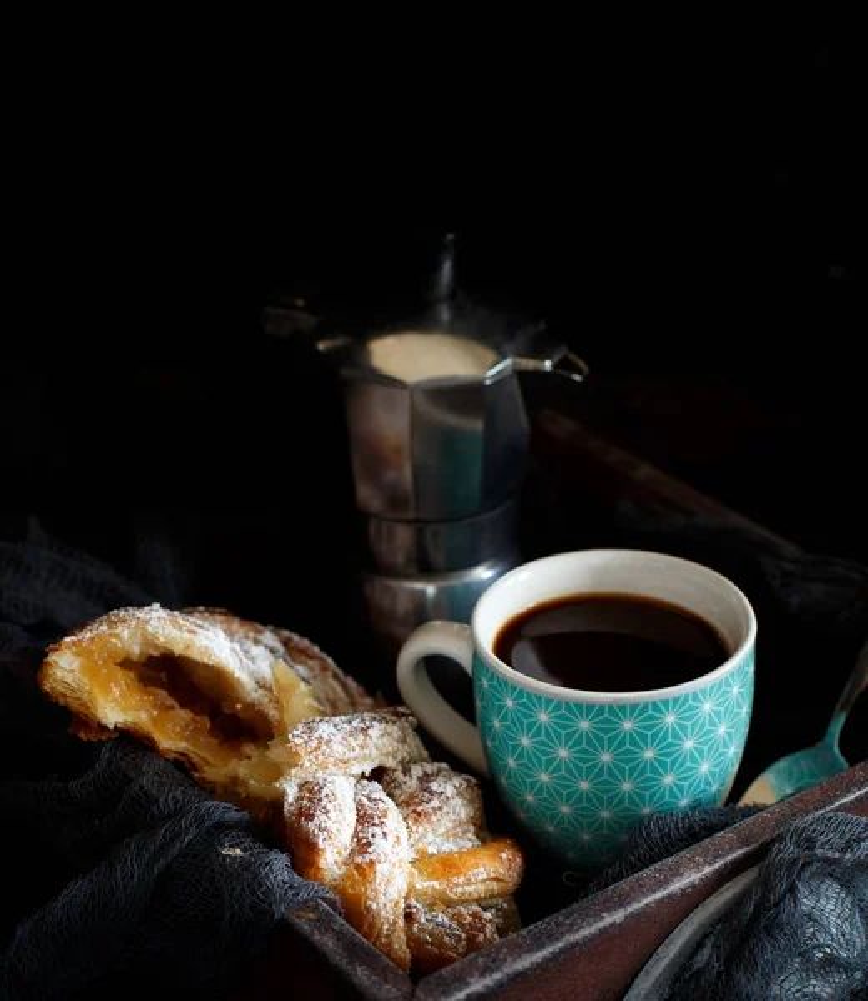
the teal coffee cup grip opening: 0.10 m
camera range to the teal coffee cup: 0.56 m
